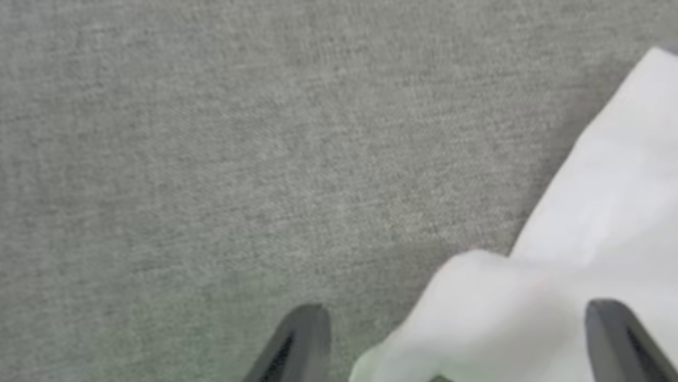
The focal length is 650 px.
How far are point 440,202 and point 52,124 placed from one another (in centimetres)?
9.1

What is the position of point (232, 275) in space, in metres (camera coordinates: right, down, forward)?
(-0.023, 0.019, 0.150)

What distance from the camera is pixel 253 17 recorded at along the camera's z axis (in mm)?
178

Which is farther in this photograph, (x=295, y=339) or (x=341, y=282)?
(x=341, y=282)

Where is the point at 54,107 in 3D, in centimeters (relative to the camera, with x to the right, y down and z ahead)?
(-6.5, -1.9, 16.8)

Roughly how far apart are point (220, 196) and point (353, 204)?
0.030 meters

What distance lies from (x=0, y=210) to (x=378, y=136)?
0.277 feet

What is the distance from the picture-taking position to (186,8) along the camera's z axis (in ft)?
0.587

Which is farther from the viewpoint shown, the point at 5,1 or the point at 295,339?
the point at 5,1

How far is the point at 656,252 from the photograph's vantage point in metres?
0.131

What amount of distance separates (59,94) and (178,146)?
0.031 metres

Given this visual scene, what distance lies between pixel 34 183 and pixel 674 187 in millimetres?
144

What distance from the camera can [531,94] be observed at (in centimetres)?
16.8

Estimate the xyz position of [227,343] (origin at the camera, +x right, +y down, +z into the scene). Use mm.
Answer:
(-23, 33, 145)

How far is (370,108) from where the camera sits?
0.546 feet

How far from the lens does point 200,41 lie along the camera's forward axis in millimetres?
175

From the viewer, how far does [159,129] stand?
0.165 meters

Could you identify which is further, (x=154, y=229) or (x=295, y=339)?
(x=154, y=229)

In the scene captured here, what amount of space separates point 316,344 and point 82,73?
0.353 ft

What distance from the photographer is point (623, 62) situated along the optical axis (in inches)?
6.77

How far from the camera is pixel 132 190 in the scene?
159 mm
